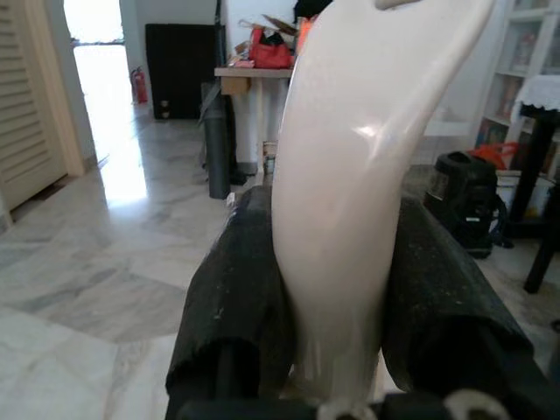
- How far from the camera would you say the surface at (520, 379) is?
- 2.7 in.
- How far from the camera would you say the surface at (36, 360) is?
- 38.4 in.
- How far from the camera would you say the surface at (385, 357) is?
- 2.5 in.
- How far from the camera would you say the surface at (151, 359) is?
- 39.0 in.
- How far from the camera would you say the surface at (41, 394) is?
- 35.1 in.
